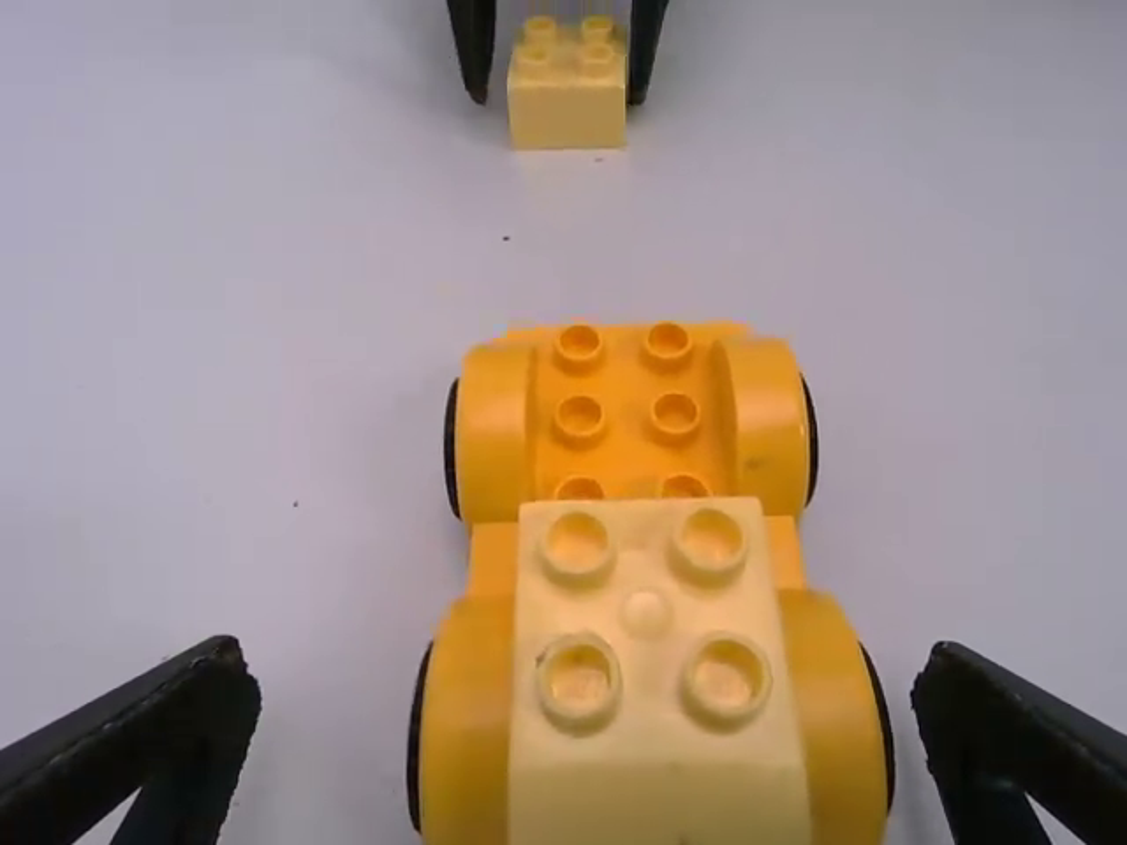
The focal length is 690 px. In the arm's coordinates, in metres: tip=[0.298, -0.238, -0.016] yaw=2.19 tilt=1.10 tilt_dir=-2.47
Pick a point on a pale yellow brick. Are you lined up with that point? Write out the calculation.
Pale yellow brick: pixel (654, 756)
Going straight down, the gripper lands at: (582, 678)
Offset right in the picture: about 0.009 m
Offset up in the picture: about -0.014 m
Picture right, in the arm's axes = (cos(yaw), sin(yaw)) = (cos(2.19), sin(2.19)) = (-0.580, 0.814)
Picture up, in the arm's axes = (-sin(yaw), cos(yaw)) = (-0.814, -0.580)
Move = offset right * picture right + offset up * picture up = 0.009 * (-0.580, 0.814) + (-0.014) * (-0.814, -0.580) = (0.006, 0.015) m
Target = tip + move = (0.298, -0.238) + (0.006, 0.015) = (0.304, -0.223) m
Length of the move = sqrt(0.006^2 + 0.015^2) = 0.016 m
Lined up (within 0.02 m)? 0.016 < 0.02, so yes
